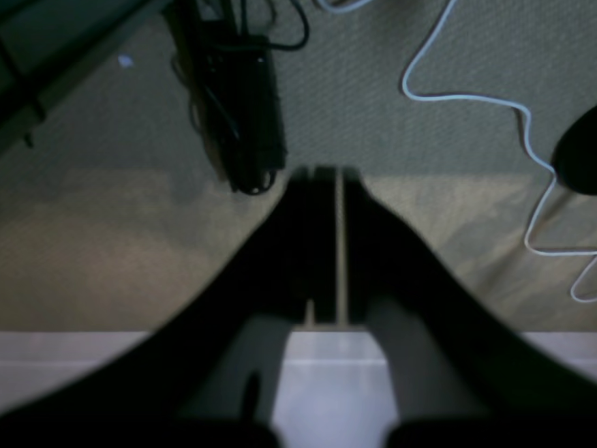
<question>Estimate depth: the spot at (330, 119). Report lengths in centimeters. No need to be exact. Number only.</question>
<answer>49</answer>
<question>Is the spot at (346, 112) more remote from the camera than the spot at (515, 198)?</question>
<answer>Nope</answer>
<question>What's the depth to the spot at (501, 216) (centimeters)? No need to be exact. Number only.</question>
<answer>58</answer>
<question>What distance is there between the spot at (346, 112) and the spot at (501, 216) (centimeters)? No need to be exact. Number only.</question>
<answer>32</answer>
